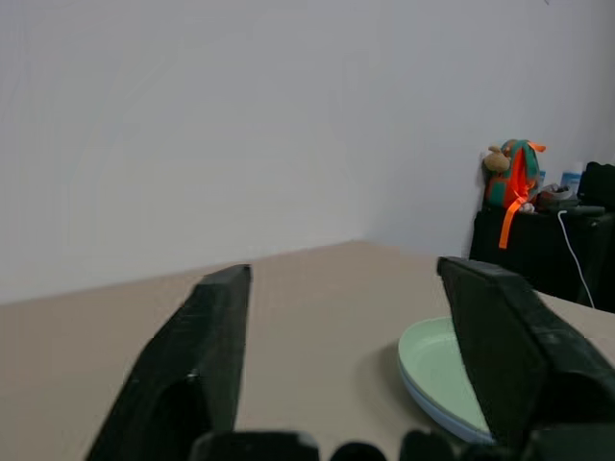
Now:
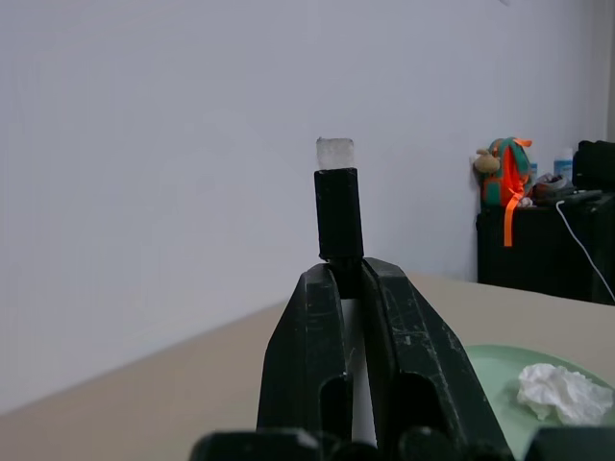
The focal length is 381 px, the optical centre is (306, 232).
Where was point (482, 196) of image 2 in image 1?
[486, 194]
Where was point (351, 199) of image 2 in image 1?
moved
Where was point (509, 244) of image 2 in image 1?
[504, 246]
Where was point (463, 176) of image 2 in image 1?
[471, 170]
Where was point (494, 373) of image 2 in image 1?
hidden
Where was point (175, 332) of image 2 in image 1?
[157, 269]
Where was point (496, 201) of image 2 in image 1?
[498, 201]
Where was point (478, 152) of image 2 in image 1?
[490, 148]
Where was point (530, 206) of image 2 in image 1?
[532, 211]
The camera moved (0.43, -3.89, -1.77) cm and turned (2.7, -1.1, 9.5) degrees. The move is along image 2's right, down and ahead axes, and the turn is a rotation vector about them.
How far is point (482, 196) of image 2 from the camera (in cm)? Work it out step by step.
Match in image 1: (486, 194)
Lens distortion: small
With the camera's turn undone = (486, 194) rotated by (-2.7, 1.1, -9.5) degrees = (487, 182)
Shift in y = 182 - 196 = -14 px
Pixels from centre = 182 - 232 = -50 px
Depth = (focal length × move down - pixels from centre × move ahead) / shift = (381 × (-3.89) - (-50) × (-1.77)) / (-14) = (-1482.09 - 88.5) / (-14) = -1570.59 / (-14) = 112.2 cm
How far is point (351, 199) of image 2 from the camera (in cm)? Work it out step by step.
Match in image 1: it moved, so can't triangulate
Depth by eye ≈ 9.4 cm
